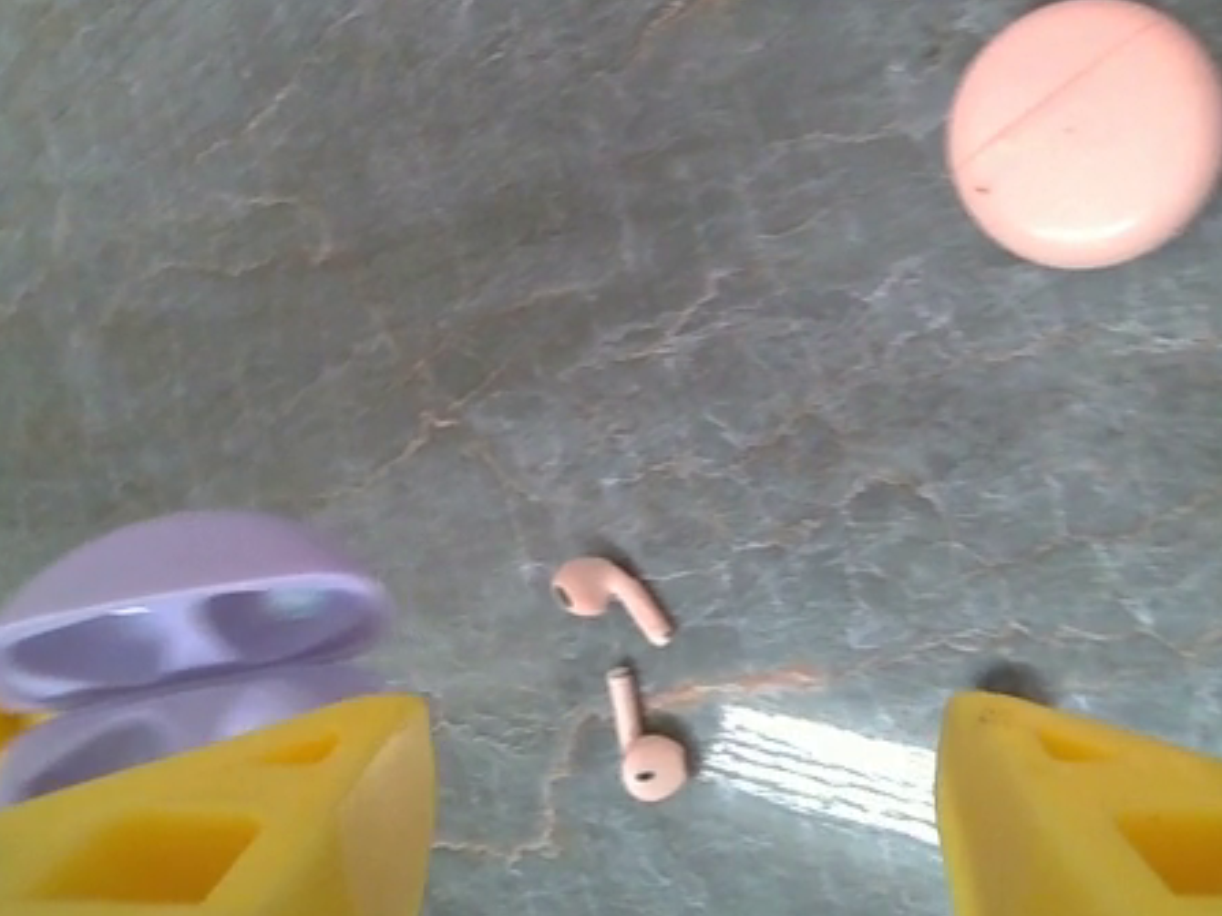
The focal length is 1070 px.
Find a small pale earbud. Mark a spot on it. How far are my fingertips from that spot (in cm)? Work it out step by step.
Where the fingertips would meet: at (685, 740), depth ≈ 9.3 cm
Small pale earbud: at (589, 581), depth ≈ 27.1 cm
Ahead = object depth - fingertip depth = 27.1 - 9.3 = 17.8 cm
Right of the fingertips ≈ -2.4 cm
Down from the fingertips ≈ 2.6 cm
Distance = √(ahead² + right² + down²) = √(17.8² + (-2.4)² + 2.6²) = 18.1 cm
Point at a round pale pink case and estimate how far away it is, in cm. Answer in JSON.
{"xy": [1092, 113], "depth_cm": 19.0}
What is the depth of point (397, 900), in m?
0.083
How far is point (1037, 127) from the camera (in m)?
0.195
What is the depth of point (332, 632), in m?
0.137
